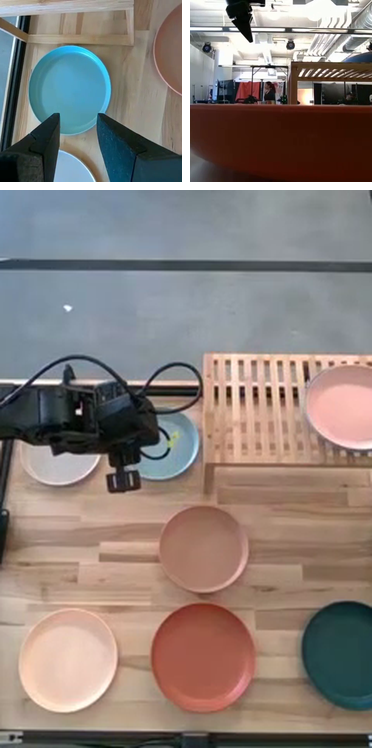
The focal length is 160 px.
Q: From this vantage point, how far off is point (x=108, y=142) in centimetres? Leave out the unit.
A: 8.8
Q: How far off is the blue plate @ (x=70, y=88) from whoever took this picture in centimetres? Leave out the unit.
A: 35.6
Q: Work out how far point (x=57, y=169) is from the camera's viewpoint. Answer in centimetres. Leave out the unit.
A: 35.1
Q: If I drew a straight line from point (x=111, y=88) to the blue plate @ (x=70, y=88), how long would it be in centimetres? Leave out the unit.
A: 8.8
